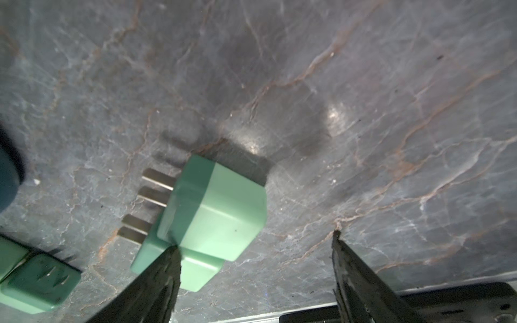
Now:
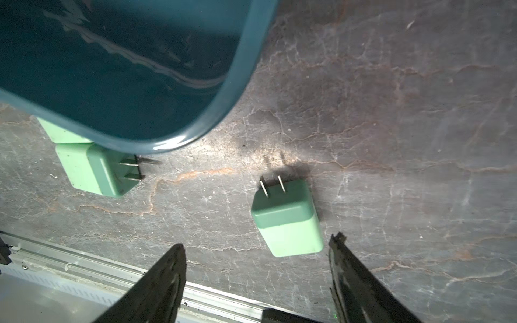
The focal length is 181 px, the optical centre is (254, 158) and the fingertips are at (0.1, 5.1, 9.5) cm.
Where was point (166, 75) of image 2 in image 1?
out of view
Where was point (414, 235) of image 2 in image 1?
[325, 183]
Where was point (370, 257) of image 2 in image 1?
[309, 228]
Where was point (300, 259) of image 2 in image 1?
[254, 265]
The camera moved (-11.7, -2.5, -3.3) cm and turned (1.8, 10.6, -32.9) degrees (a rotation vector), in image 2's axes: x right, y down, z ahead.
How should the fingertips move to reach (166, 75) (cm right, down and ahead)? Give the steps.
In image 1: out of view, so can't triangulate
Estimated depth ≈ 11.9 cm
Right of the camera ≈ -5.8 cm
Down from the camera ≈ -5.1 cm
From the fingertips = (right, down, depth) − fingertips = (-5.8, -5.1, 11.9) − (0.1, 5.1, 9.5) = (-5.9, -10.2, 2.4) cm
Between the fingers? no
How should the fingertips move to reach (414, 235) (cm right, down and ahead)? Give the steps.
In image 1: (325, 183)
Lens distortion: small
Corrected for the turn = (325, 183) rotated by (-1.8, -10.6, 32.9) degrees = (266, 212)
Parallax in x = 266 − 414 = -148 px
Pixels from centre = 266 − 254 = 12 px
Depth = (focal length × move right − pixels from centre × move ahead) ÷ parallax = (181 × (-11.7) − 12 × (-3.3)) ÷ (-148) = (-2117.7 − (-39.6)) ÷ (-148) = -2078.1 ÷ (-148) = 14.0 cm
Right of the camera ≈ 12.4 cm
Down from the camera ≈ 5.6 cm
From the fingertips = (right, down, depth) − fingertips = (12.4, 5.6, 14.0) − (0.1, 5.1, 9.5) = (12.3, 0.5, 4.5) cm
Between the fingers? no
